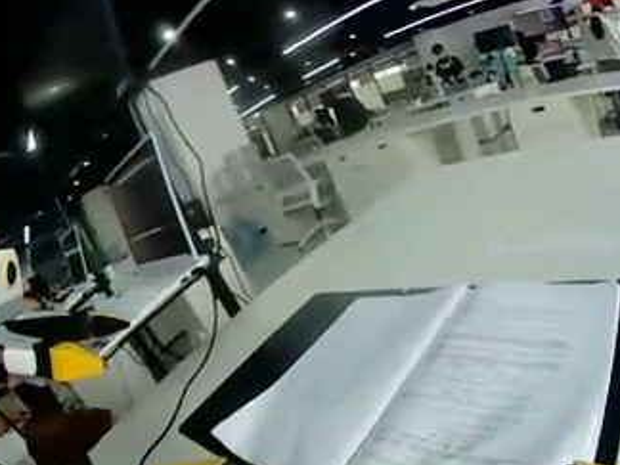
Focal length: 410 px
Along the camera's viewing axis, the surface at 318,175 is 352.6 cm out.
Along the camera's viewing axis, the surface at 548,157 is 84.2 cm out.
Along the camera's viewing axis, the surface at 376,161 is 282.2 cm out.
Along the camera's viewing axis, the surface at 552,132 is 204.0 cm out.
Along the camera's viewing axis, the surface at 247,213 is 419.6 cm out.
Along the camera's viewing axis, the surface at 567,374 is 25.7 cm out.
